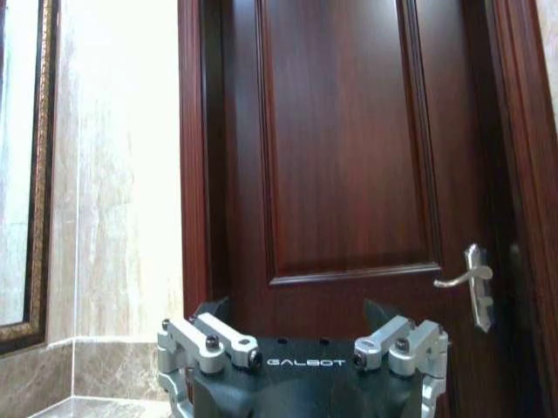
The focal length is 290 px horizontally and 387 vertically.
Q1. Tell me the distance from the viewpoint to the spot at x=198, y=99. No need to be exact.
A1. about 759 mm

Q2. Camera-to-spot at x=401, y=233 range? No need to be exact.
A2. about 694 mm

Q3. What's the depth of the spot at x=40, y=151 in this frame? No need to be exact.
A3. about 746 mm

